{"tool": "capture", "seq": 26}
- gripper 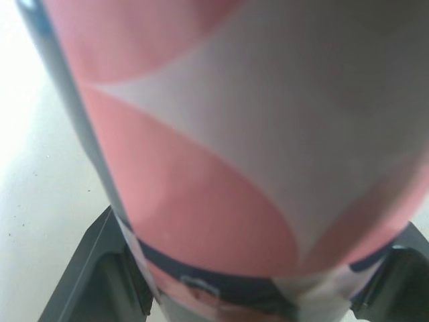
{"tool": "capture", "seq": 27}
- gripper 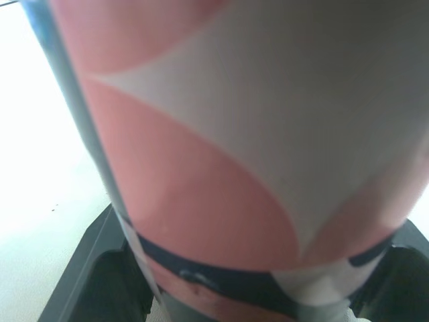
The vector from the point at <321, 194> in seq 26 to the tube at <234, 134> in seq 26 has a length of 2 cm.
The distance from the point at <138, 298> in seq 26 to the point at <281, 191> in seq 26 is 5 cm.
